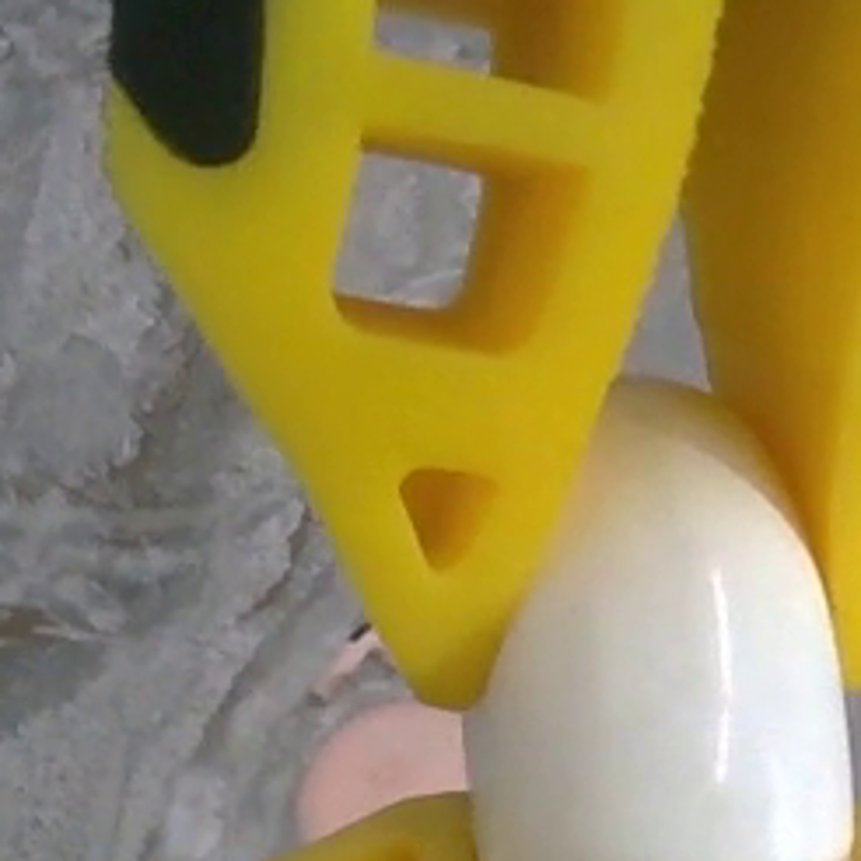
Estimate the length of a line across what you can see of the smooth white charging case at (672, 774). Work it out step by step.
Physical span ≈ 2.0 cm
Opposite edges: (473, 792), (850, 759)
Span in the image = √((850 - 473)² + (792 - 759)²) = 378 px
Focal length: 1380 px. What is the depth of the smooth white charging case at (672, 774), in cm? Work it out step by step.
Distance from the camera = focal length × physical span / span in the image = 1380 × 2.0 / 378 = 7.3 cm
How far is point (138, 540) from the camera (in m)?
0.391
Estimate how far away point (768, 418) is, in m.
0.083
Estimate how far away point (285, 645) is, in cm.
36.5
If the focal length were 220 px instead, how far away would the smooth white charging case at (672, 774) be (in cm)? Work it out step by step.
Distance from the camera = focal length × physical span / span in the image = 220 × 2.0 / 378 = 1.2 cm
